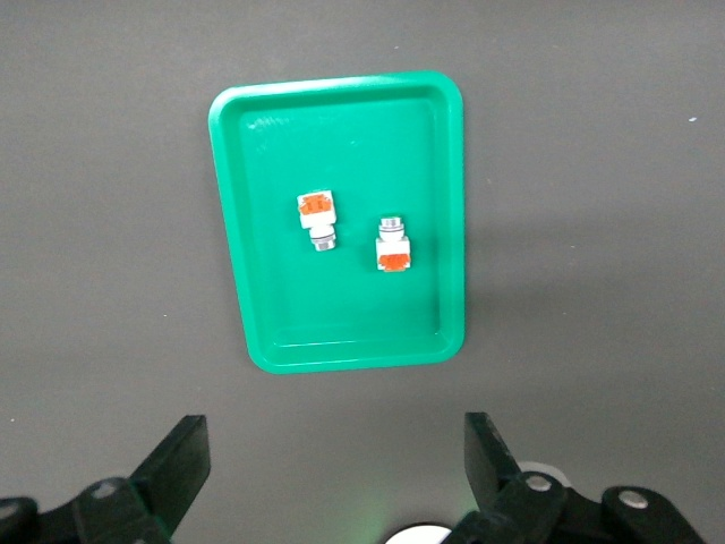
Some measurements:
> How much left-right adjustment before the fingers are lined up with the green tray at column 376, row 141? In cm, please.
right by 2
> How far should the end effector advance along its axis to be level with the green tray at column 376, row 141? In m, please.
0.34
